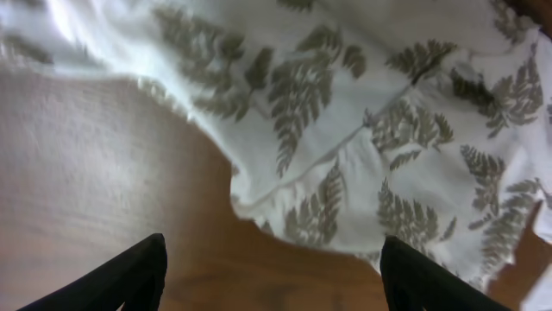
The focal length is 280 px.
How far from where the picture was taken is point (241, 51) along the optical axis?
0.136 metres

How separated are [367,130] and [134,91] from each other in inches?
5.60

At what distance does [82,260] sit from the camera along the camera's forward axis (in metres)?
0.208

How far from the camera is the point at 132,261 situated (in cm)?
7.4

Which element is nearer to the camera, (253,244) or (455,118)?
(455,118)

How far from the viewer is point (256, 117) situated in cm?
14.7

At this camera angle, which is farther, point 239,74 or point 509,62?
point 509,62

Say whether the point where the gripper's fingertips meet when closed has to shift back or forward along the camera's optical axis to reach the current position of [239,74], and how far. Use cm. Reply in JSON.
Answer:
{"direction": "forward", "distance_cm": 4.3}

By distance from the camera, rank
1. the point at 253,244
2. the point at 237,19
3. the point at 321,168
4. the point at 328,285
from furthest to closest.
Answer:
the point at 328,285 → the point at 253,244 → the point at 321,168 → the point at 237,19

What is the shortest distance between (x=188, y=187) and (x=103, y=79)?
0.085m

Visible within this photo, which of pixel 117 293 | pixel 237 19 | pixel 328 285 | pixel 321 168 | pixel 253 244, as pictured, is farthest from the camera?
pixel 328 285

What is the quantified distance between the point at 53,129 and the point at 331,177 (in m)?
0.169

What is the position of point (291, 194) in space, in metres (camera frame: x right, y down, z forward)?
(0.012, 0.025, 0.175)

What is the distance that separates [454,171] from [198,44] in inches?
7.59

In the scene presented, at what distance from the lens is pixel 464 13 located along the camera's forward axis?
0.174 meters

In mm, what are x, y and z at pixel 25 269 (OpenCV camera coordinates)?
(-180, 84, 201)

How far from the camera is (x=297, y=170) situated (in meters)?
0.169

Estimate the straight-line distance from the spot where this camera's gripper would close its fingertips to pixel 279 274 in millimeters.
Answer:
184

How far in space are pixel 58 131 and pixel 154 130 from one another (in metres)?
0.053

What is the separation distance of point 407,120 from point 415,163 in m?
0.037

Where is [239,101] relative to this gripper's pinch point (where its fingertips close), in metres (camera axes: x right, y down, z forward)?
(-0.017, -0.061, 0.046)

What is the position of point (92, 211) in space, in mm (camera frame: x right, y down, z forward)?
(-124, 39, 191)

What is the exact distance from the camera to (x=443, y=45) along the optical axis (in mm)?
174

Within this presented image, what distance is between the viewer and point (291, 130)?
15.7 cm

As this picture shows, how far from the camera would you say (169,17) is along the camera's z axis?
12.5 cm

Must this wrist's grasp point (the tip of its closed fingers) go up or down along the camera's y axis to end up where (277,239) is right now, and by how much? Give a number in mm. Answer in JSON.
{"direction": "down", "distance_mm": 38}

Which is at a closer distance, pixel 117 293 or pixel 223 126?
pixel 117 293
